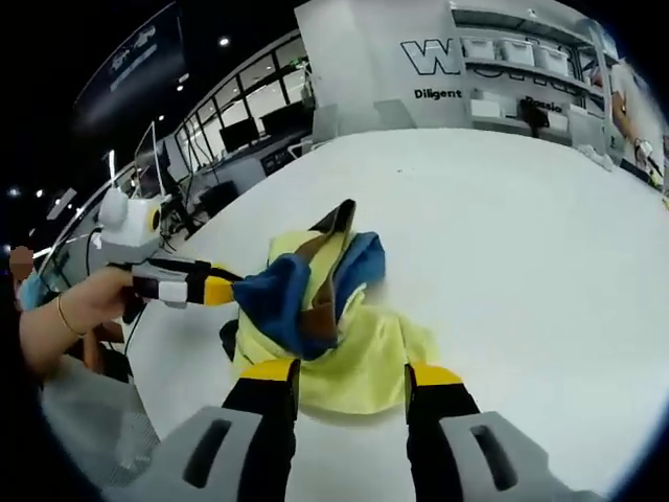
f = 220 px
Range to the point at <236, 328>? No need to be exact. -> 19 cm
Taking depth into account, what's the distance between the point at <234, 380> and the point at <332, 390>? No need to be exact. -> 11 cm
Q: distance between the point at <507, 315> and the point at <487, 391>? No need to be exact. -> 7 cm
